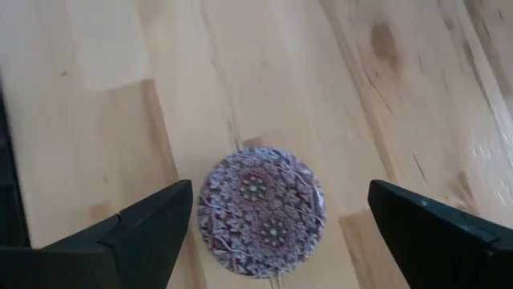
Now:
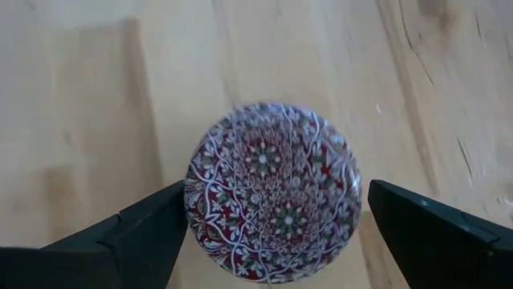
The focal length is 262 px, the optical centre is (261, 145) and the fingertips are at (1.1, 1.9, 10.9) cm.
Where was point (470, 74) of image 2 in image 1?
[417, 101]
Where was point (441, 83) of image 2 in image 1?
[396, 110]
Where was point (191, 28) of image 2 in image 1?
[196, 81]
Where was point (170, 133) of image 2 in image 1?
[186, 168]
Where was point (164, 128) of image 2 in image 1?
[182, 164]
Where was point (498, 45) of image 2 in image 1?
[436, 78]
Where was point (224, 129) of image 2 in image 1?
[223, 168]
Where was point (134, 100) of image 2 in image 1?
[155, 144]
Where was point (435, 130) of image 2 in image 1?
[395, 147]
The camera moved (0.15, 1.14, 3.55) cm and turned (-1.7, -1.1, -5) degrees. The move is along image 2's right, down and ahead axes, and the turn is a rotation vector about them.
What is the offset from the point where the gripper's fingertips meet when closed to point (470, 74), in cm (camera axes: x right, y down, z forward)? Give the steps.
Same point in image 1: (417, 101)
Lens distortion: small
Without the rotation = (417, 101) rotated by (1.7, 1.1, 5) degrees = (428, 107)
Disparity in x = 428 − 470 = -42 px
Pixels from centre = 428 − 261 = 167 px
Depth = (focal length × move right − pixels from centre × move ahead) / disparity = (262 × 0.15 − 167 × 3.55) / (-42) = (39.3 − 592.85) / (-42) = -553.55 / (-42) = 13.2 cm
Right of the camera ≈ 10.7 cm
Down from the camera ≈ -3.6 cm
Offset = (right, down, depth) − fingertips = (10.7, -3.6, 13.2) − (1.1, 1.9, 10.9) = (9.6, -5.5, 2.3) cm
If I closed now, would that point be between the fingertips? no
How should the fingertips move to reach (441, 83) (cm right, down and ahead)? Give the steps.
Same point in image 1: (396, 110)
Lens distortion: small
Without the rotation = (396, 110) rotated by (1.7, 1.1, 5) degrees = (406, 114)
Disparity in x = 406 − 441 = -35 px
Pixels from centre = 406 − 261 = 145 px
Depth = (focal length × move right − pixels from centre × move ahead) / disparity = (262 × 0.15 − 145 × 3.55) / (-35) = (39.3 − 514.75) / (-35) = -475.45 / (-35) = 13.6 cm
Right of the camera ≈ 9.5 cm
Down from the camera ≈ -3.2 cm
Offset = (right, down, depth) − fingertips = (9.5, -3.2, 13.6) − (1.1, 1.9, 10.9) = (8.4, -5.1, 2.7) cm
If I closed now, would that point be between the fingertips? no
